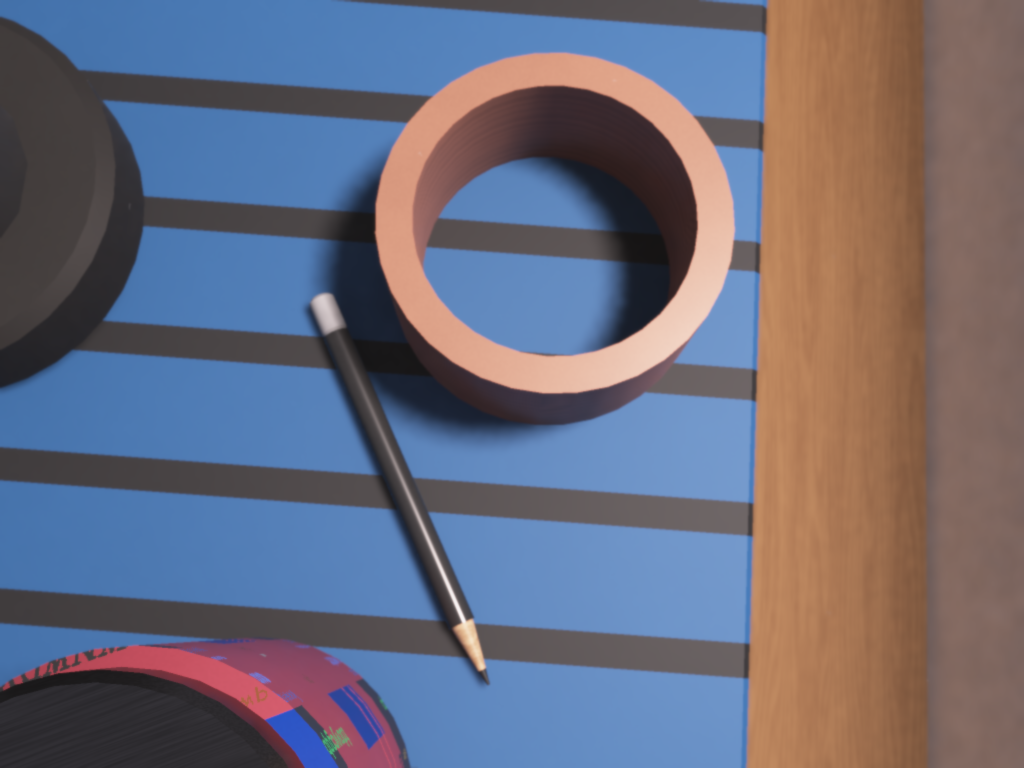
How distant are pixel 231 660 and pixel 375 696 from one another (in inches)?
3.84

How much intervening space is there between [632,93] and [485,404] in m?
0.10

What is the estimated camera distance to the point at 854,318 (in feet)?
3.23

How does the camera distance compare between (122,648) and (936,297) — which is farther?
(936,297)

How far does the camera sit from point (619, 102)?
0.30m

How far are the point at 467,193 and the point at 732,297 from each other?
0.09m

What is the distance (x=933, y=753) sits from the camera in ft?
2.94

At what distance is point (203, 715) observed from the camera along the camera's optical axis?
7.21 inches

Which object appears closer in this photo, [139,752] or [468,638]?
[139,752]

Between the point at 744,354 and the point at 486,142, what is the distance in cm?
10.0

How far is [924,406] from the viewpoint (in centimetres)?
96.8

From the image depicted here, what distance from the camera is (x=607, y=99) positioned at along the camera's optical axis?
306 millimetres

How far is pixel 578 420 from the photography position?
0.33 meters

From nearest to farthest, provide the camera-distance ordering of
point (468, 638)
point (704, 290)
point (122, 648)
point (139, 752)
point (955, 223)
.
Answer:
point (139, 752)
point (122, 648)
point (704, 290)
point (468, 638)
point (955, 223)

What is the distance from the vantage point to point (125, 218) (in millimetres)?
325

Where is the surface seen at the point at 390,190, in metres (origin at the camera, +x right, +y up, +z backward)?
(-0.032, 0.051, -0.297)

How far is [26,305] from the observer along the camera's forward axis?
11.91 inches

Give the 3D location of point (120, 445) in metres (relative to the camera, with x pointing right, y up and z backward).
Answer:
(-0.116, -0.018, -0.330)

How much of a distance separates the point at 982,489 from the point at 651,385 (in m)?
0.60

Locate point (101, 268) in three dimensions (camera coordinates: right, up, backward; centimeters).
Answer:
(-11.6, 3.3, -31.7)

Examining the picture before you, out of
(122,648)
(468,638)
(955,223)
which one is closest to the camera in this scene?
(122,648)

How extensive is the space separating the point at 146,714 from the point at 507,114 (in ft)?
0.64

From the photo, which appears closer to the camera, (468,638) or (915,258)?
(468,638)
